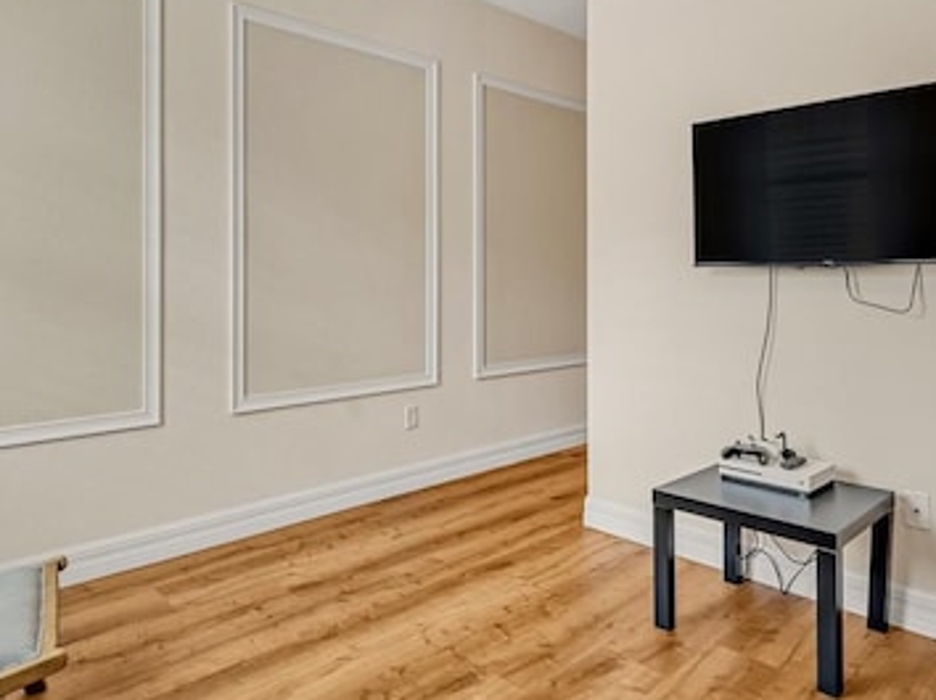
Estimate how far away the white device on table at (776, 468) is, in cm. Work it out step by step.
Opposite edges: (721, 450), (837, 475)
True size ≈ 40.0 cm
Size in pixels = sqrt((837 - 721)^2 + (475 - 450)^2) = 119 px
Focal length ≈ 740 px
Distance = focal length * true size / size in pixels = 740 * 40.0 / 119 = 248.7 cm
